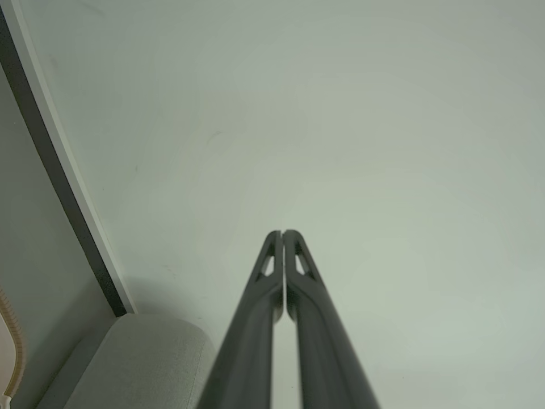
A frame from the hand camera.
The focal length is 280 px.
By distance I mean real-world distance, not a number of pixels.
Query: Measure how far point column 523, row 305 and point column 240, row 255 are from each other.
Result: 82.0 centimeters
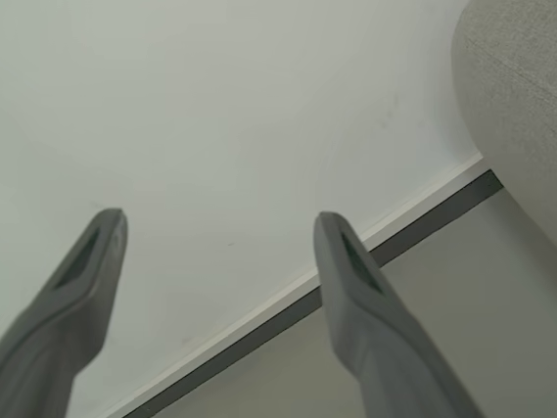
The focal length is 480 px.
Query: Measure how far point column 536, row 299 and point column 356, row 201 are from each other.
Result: 24.8 centimeters
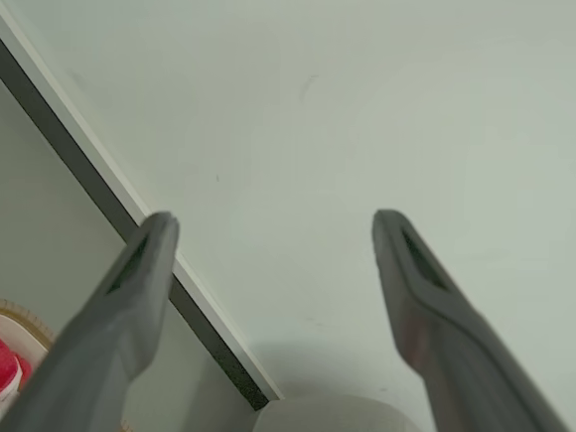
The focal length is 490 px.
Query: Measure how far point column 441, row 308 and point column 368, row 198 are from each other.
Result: 58.6 centimeters
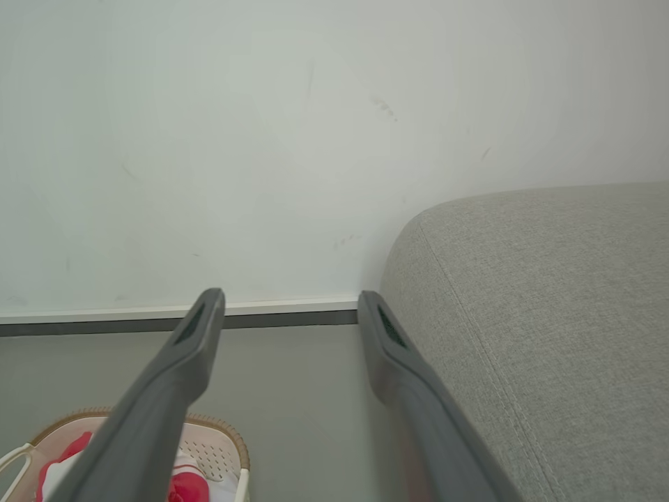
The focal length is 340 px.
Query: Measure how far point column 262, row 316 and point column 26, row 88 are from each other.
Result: 57.4 centimeters
